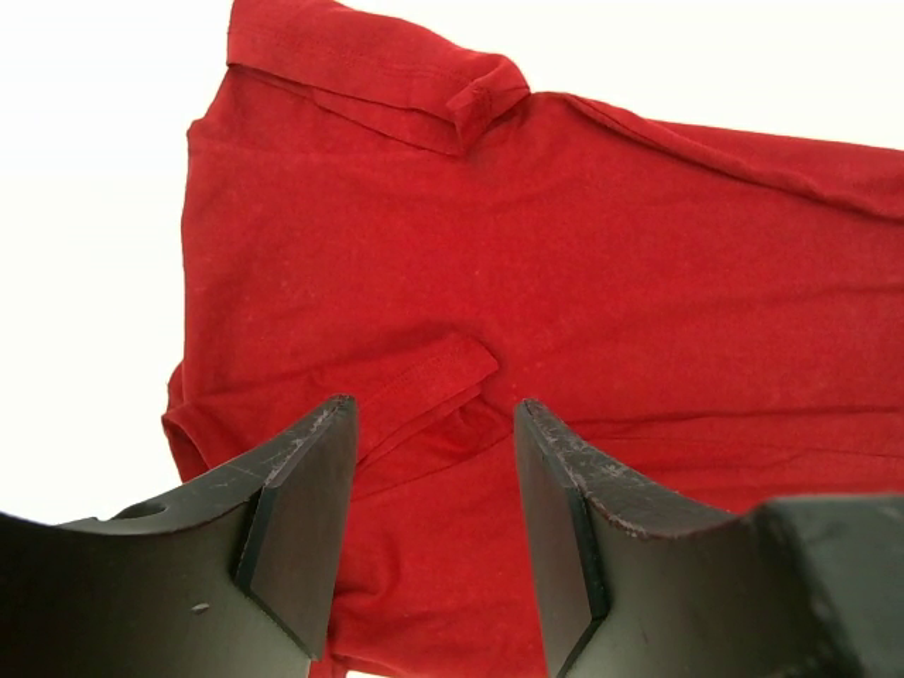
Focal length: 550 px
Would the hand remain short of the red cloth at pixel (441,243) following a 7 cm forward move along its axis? yes
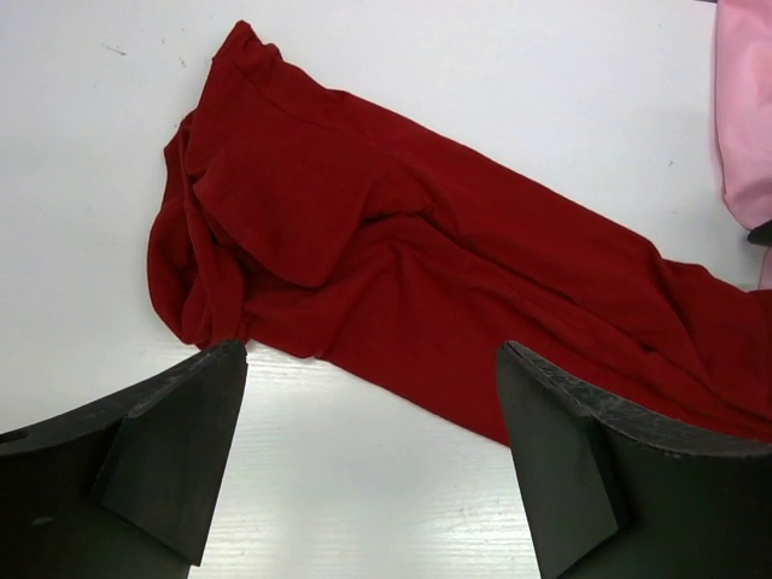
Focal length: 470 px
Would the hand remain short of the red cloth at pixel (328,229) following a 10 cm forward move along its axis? yes
